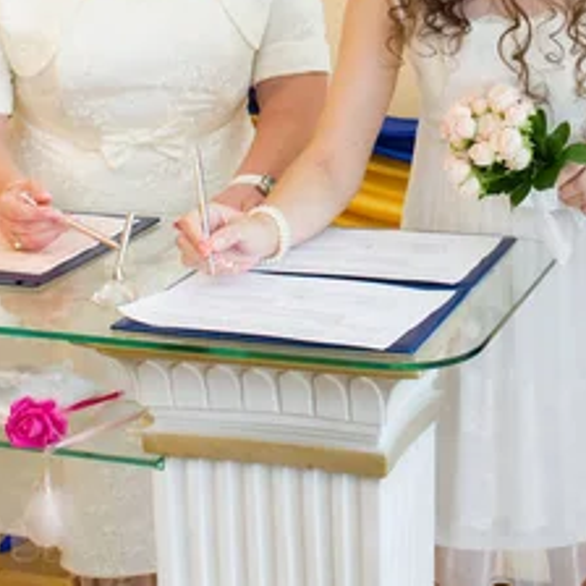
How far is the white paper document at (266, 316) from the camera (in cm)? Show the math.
Opposite edges: (120, 312), (453, 291)
True size ≈ 37.4 cm
Size in the image = √((453 − 120)² + (312 − 291)²) = 334 px
Focal length ≈ 1460 px
Distance = focal length × true size / size in the image = 1460 × 37.4 / 334 = 163.5 cm
